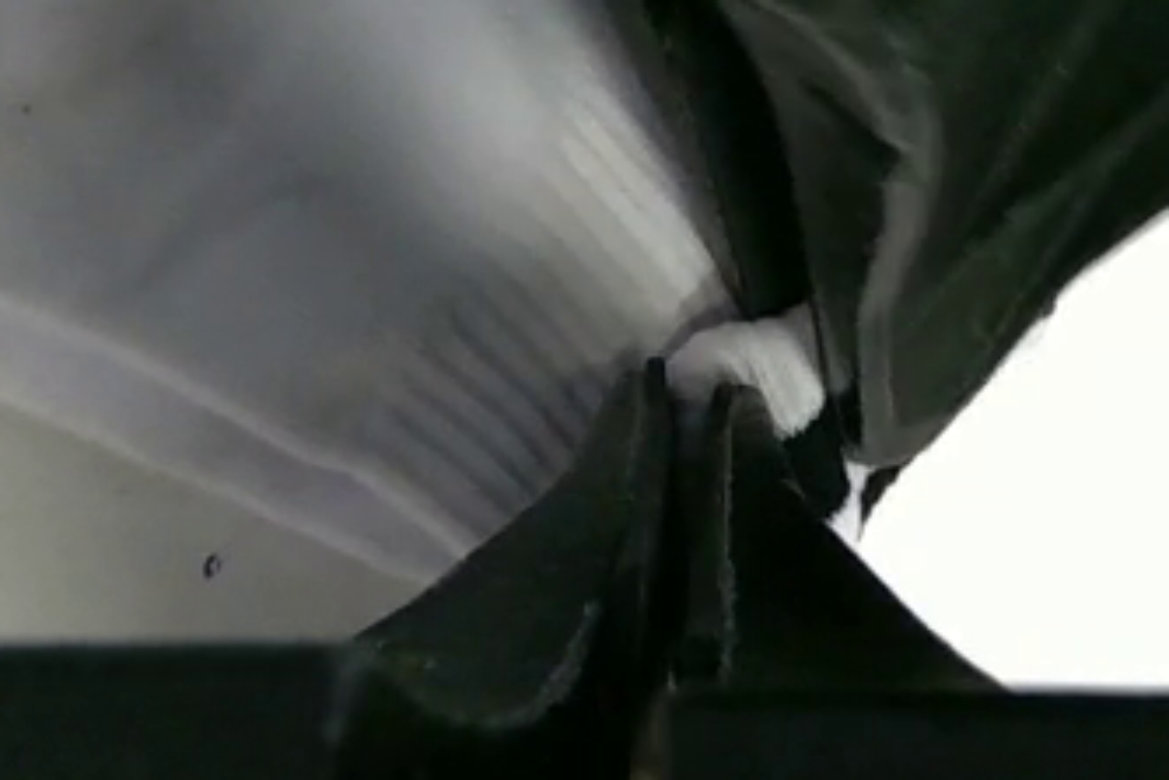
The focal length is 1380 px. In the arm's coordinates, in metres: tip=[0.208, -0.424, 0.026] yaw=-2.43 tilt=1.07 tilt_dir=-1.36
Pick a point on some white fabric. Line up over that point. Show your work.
White fabric: pixel (173, 89)
Spot straight below the gripper: (624, 397)
Gap right in the picture ≈ -0.051 m
Gap up in the picture ≈ 0.032 m
Picture right, in the arm's axes = (cos(yaw), sin(yaw)) = (cos(-2.43), sin(-2.43)) = (-0.757, -0.653)
Picture up, in the arm's axes = (-sin(yaw), cos(yaw)) = (0.653, -0.757)
Move = gap right × picture right + gap up × picture up = -0.051 × (-0.757, -0.653) + 0.032 × (0.653, -0.757) = (0.060, 0.009) m
Goal = tip + move = (0.208, -0.424) + (0.060, 0.009) = (0.268, -0.415) m
Length of the move = √(0.060² + 0.009²) = 0.061 m
Lined up already (within 0.02 m)? 0.061 ≥ 0.02, so no
